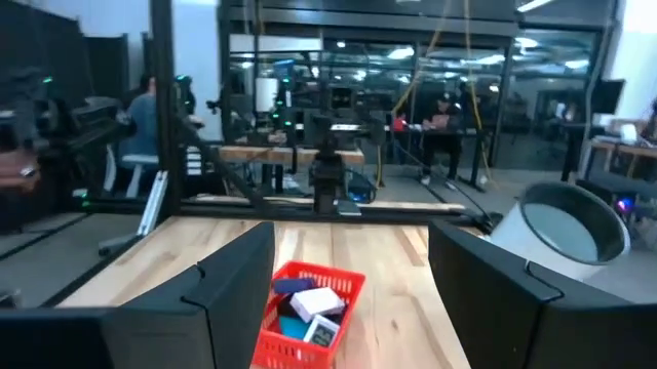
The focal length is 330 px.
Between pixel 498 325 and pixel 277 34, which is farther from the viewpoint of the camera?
pixel 277 34

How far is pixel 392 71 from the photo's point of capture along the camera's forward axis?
13.931 ft

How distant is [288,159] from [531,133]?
380.0 centimetres

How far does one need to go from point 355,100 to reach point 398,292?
13.46 inches

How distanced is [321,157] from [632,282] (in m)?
2.65

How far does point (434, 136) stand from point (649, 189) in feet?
6.82

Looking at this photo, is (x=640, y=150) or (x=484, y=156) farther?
(x=484, y=156)

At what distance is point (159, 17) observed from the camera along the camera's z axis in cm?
66.2

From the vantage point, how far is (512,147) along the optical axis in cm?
429.4

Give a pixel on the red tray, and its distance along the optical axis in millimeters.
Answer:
(309,306), 388 millimeters

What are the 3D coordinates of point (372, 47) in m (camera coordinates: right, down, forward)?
(0.583, -1.703, 4.235)

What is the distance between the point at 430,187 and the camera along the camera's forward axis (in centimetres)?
398.5

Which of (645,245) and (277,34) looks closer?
(645,245)

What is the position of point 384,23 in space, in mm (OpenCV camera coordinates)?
(734, -1999, 4191)

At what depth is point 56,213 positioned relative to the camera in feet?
2.48

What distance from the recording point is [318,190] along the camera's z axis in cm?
78.1

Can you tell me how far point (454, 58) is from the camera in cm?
421.6

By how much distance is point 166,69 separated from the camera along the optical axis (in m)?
0.69

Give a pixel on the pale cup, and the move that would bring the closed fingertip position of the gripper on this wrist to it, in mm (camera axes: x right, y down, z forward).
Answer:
(559, 231), offset (272, 42, 291)
